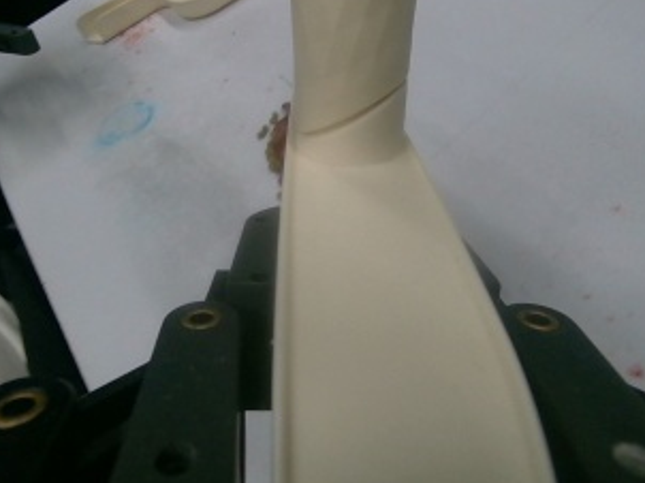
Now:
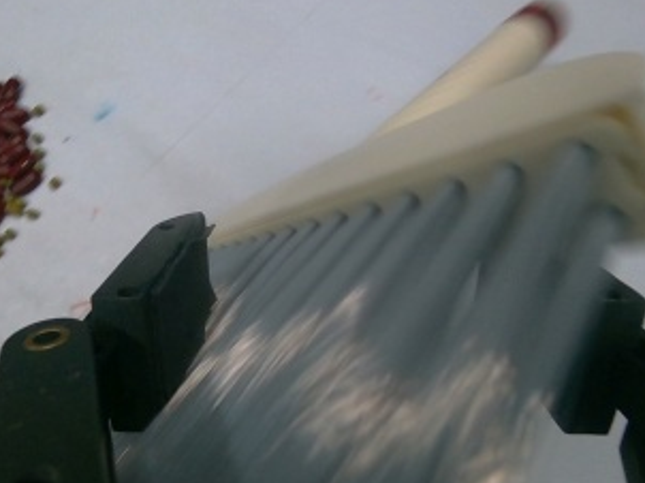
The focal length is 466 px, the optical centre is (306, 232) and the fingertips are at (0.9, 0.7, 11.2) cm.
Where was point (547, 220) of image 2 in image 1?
out of view
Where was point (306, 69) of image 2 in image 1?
[591, 66]
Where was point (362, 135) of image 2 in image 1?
out of view
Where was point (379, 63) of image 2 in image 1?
out of view
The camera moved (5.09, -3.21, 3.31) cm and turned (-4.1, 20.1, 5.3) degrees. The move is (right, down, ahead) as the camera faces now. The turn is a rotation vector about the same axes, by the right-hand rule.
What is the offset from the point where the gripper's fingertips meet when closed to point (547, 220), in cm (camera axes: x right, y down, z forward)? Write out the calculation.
Match in image 1: out of view, so can't triangulate
Depth ≈ 8.0 cm
Right of the camera = (x - centre x) × depth / focal length = (547 - 306) × 8.0 / 466 = 4.1 cm
Down from the camera = (y - centre y) × depth / focal length = (220 - 232) × 8.0 / 466 = -0.2 cm
Offset = (right, down, depth) - fingertips = (4.1, -0.2, 8.0) - (0.9, 0.7, 11.2) = (3.2, -0.9, -3.2) cm
Between the fingers? no
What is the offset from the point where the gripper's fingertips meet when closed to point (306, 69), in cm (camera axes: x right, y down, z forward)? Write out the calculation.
Match in image 1: (591, 66)
Lens distortion: small
Corrected for the turn = (591, 66) rotated by (4.1, -20.1, -5.3) degrees = (389, 35)
Shift in x = 389 - 306 = 83 px
Pixels from centre = 389 - 306 = 83 px
Depth = (focal length × move right - pixels from centre × move ahead) / shift = (466 × 5.09 - 83 × 3.31) / 83 = (2371.94 - 274.73) / 83 = 2097.21 / 83 = 25.3 cm
Right of the camera = (x - centre x) × depth / focal length = (306 - 306) × 25.3 / 466 = 0.0 cm
Down from the camera = (y - centre y) × depth / focal length = (69 - 232) × 25.3 / 466 = -8.8 cm
Offset = (right, down, depth) - fingertips = (0.0, -8.8, 25.3) - (0.9, 0.7, 11.2) = (-0.9, -9.5, 14.1) cm
Between the fingers? no
